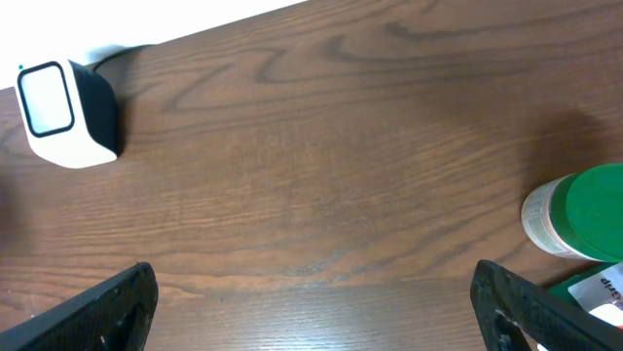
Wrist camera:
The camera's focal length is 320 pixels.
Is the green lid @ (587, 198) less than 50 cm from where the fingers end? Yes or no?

yes

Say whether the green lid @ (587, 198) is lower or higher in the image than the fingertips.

higher

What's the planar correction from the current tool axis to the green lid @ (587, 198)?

right: 19.3 cm, down: 3.4 cm

